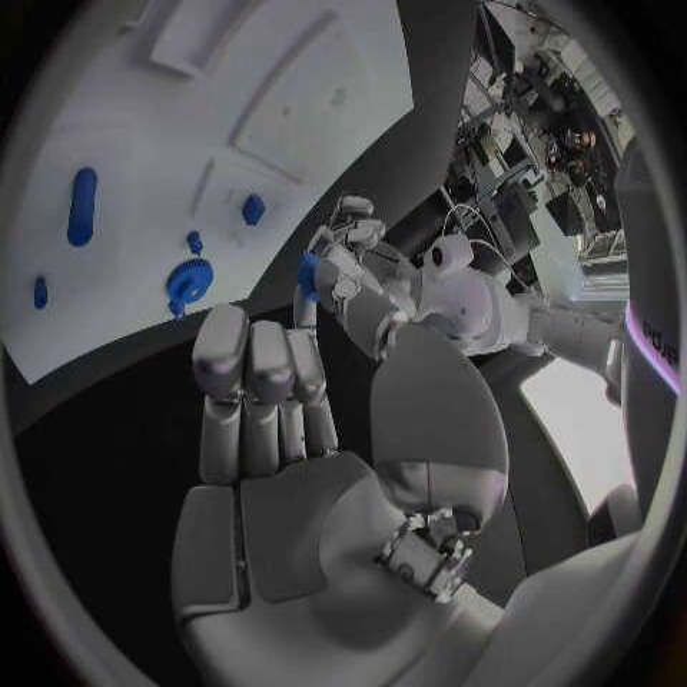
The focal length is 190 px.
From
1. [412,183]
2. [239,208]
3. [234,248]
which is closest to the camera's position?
[239,208]

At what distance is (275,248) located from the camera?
11.63 inches

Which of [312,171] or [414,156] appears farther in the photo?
[414,156]

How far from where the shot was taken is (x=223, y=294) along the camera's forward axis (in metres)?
0.295

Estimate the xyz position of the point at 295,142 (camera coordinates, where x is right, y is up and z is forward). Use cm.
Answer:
(-4.1, 15.1, 14.2)

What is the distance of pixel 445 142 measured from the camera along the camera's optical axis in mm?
277

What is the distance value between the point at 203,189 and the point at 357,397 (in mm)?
1284

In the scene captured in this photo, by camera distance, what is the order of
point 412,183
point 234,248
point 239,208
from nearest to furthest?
point 239,208, point 234,248, point 412,183

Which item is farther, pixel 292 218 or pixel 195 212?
pixel 292 218

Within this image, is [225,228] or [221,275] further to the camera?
[221,275]

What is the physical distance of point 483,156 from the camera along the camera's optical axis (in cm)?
94.0

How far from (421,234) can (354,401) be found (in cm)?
106.8

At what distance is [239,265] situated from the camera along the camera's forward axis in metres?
0.261

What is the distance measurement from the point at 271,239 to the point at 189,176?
0.162 metres

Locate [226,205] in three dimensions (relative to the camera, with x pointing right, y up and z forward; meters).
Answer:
(-0.111, 0.110, 0.154)

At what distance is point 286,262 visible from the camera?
0.376m

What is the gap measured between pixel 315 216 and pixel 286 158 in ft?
0.474

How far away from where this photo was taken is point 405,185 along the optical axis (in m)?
0.381

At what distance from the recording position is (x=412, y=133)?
22.2cm

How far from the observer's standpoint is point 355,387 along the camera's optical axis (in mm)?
1347

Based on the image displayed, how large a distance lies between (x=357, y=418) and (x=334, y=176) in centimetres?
115.3

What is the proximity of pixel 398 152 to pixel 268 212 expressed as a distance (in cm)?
23.0

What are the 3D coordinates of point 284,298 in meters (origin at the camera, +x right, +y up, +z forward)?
(-0.165, 0.108, 0.565)
